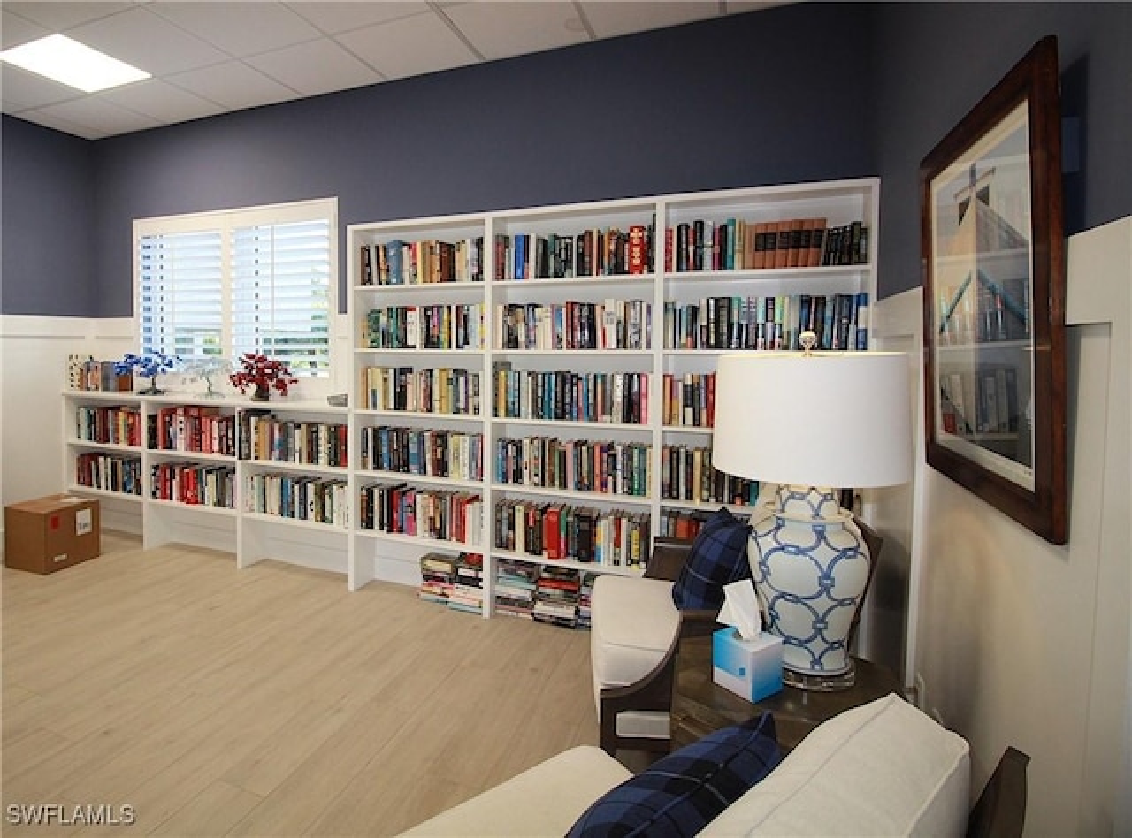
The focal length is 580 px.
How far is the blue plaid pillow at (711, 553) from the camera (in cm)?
183.3
